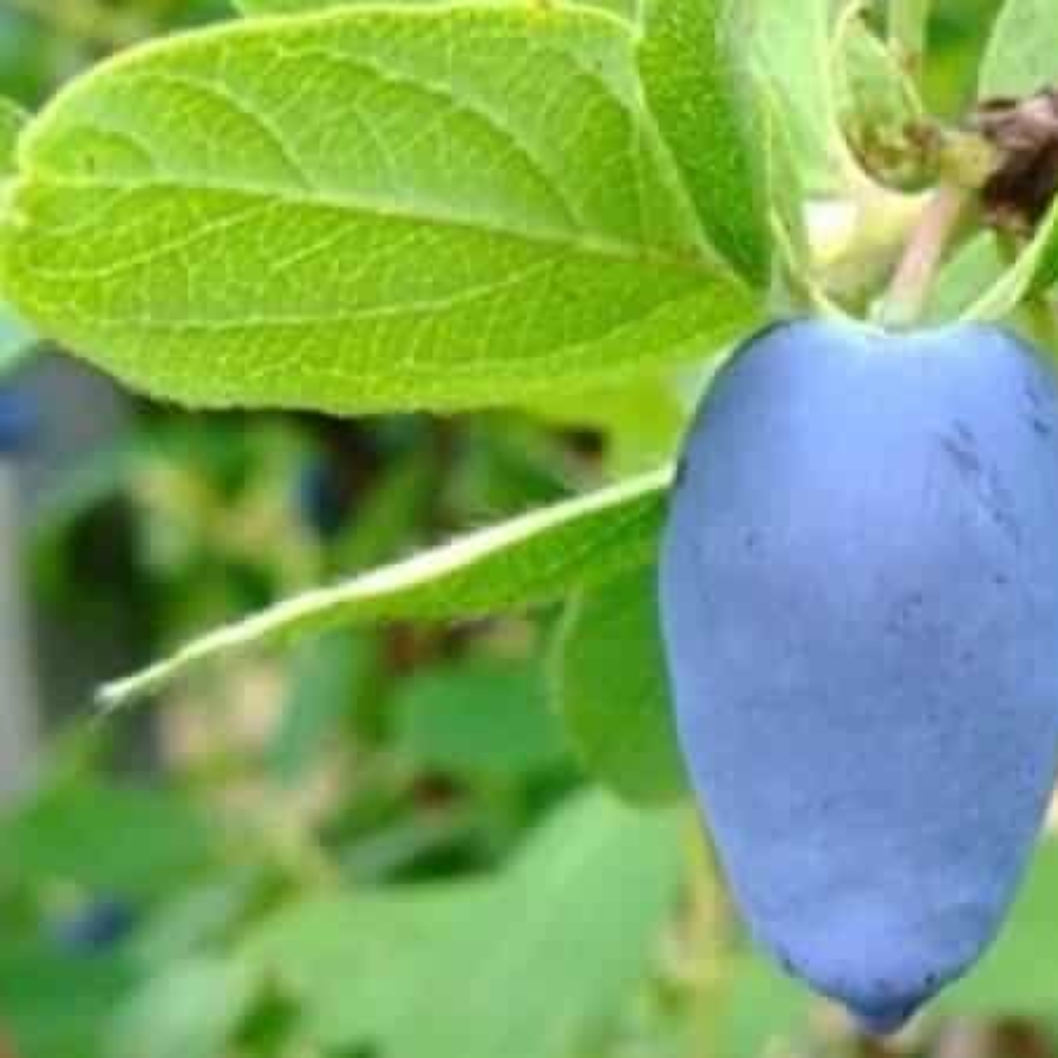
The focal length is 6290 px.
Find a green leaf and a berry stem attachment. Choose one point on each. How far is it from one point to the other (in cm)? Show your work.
Green leaf: at (452, 579), depth ≈ 18.3 cm
Berry stem attachment: at (922, 257), depth ≈ 18.4 cm
Offset across the image ≈ 1.7 cm
Depth offset = 18.4 - 18.3 = 0.1 cm
Distance = √(offset across the image² + depth offset²) = √(1.7² + 0.1²) = 1.7 cm
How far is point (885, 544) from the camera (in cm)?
17.1
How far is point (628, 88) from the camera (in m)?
0.18
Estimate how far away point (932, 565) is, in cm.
17.1
